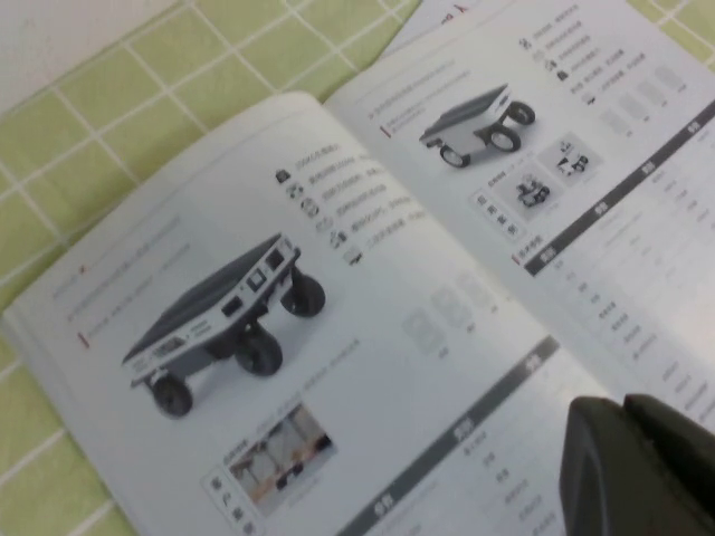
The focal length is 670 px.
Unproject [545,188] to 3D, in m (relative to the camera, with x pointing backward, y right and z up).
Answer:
(-0.404, 0.114, 0.055)

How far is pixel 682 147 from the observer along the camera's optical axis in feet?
1.41

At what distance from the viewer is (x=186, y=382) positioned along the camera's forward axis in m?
0.33

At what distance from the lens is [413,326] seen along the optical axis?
13.22 inches

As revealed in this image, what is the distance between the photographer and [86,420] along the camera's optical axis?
32.8cm

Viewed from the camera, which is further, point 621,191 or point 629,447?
point 621,191

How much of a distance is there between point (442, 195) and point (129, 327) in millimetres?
188

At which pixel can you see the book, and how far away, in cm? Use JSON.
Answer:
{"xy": [370, 280], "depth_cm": 34.5}

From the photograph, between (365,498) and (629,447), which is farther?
(365,498)

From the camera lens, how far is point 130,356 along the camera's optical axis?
0.34 metres

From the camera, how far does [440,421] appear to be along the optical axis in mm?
318

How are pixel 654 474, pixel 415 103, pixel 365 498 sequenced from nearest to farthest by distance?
pixel 654 474
pixel 365 498
pixel 415 103

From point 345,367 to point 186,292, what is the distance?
9.2cm

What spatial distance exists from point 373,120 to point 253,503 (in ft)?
0.78

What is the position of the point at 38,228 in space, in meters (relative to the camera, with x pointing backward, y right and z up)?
(-0.374, -0.173, 0.028)

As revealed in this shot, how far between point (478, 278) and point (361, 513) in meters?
0.14

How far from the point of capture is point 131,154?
1.306 feet

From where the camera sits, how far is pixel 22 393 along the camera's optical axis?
33.5 centimetres
